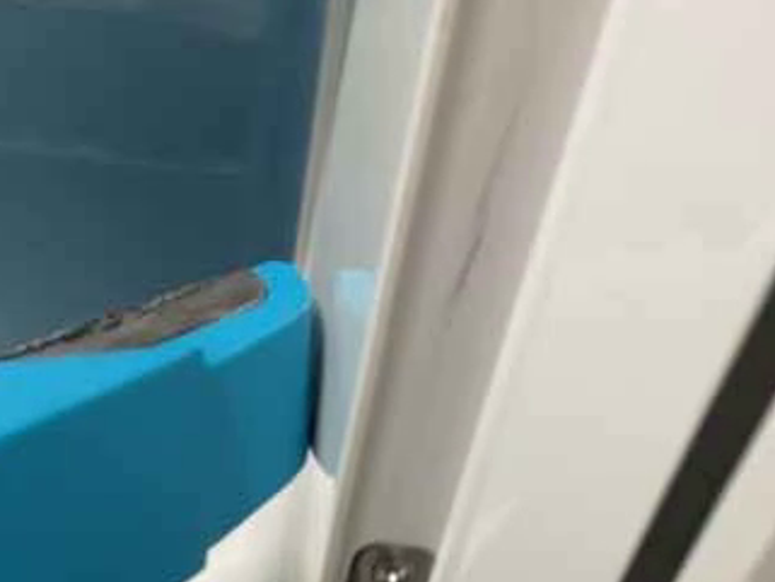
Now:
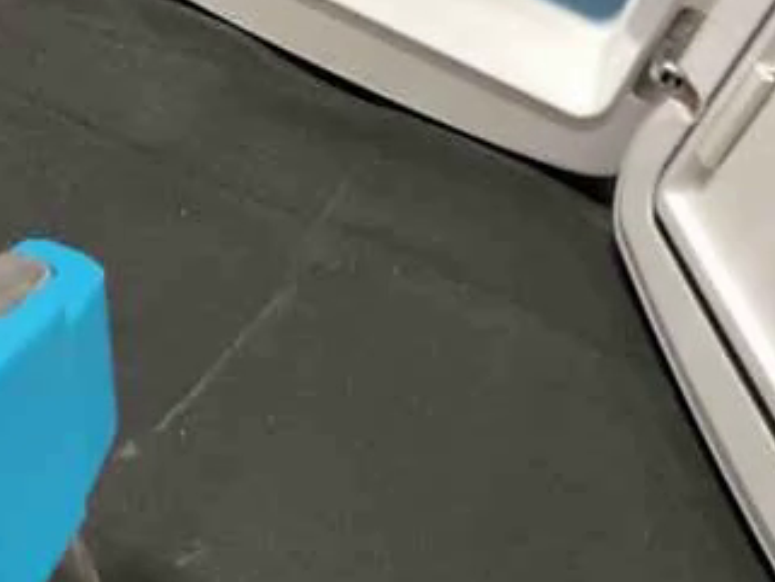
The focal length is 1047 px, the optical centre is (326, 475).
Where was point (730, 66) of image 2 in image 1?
out of view
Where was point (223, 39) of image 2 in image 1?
out of view
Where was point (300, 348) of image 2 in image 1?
out of view
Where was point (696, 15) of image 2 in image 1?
[405, 562]
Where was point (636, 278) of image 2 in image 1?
out of view
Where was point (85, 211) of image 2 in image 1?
out of view
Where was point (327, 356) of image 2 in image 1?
out of view
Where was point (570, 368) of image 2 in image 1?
out of view
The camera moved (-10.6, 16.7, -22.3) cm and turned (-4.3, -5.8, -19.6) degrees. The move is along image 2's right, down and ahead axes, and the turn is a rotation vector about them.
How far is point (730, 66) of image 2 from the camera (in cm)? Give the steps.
In image 1: out of view, so can't triangulate
Depth by eye ≈ 34.8 cm
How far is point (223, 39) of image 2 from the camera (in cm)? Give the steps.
In image 1: out of view, so can't triangulate
Depth by eye ≈ 41.4 cm
